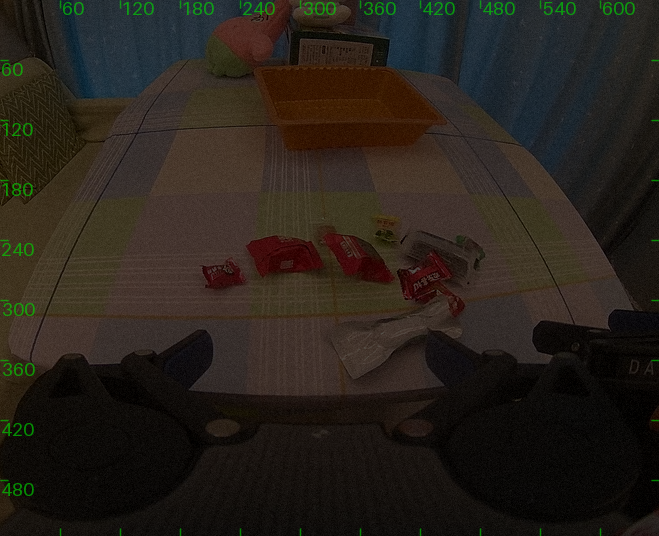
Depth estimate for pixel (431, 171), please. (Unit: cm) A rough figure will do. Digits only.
47
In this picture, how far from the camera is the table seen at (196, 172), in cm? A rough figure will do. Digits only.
40
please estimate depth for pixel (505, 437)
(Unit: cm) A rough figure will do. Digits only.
5
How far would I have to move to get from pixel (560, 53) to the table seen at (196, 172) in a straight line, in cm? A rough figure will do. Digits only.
111
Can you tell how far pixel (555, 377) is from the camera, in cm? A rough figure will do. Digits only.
7
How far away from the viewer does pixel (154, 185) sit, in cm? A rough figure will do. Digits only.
38
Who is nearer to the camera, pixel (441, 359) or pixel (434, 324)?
pixel (441, 359)
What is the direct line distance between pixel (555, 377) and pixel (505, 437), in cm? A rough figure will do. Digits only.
3
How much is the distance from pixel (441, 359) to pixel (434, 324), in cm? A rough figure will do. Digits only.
16
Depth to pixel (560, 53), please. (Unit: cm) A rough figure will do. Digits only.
68
